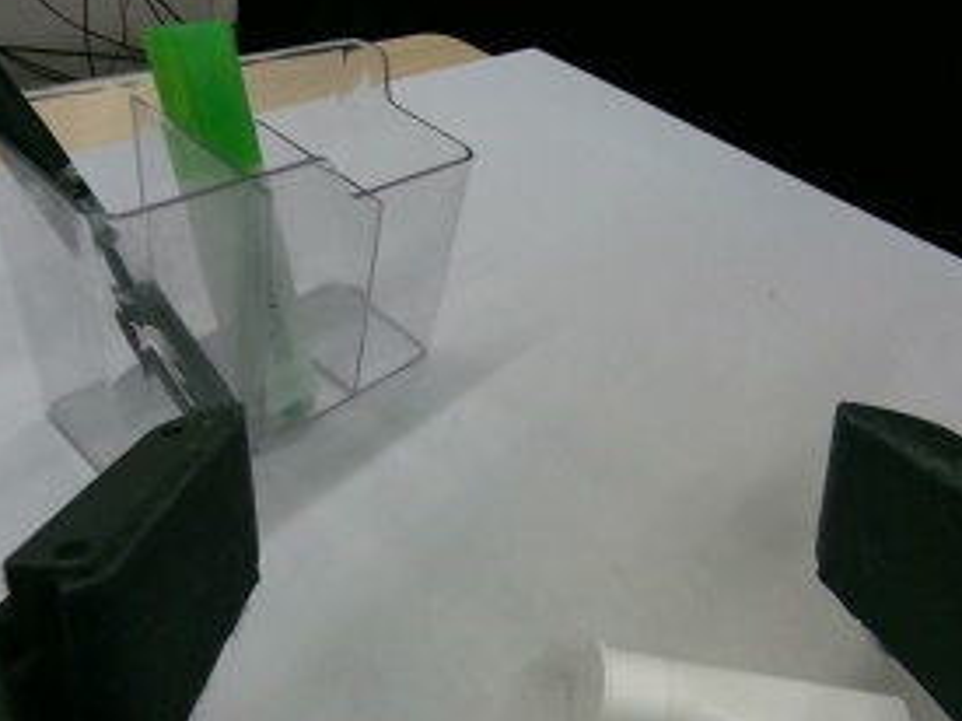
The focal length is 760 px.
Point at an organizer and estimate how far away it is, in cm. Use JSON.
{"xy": [292, 253], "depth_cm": 20.3}
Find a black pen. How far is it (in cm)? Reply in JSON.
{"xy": [162, 341], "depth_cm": 18.9}
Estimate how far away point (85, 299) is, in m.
0.176
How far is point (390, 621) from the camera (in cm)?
21.4
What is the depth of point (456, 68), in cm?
53.5
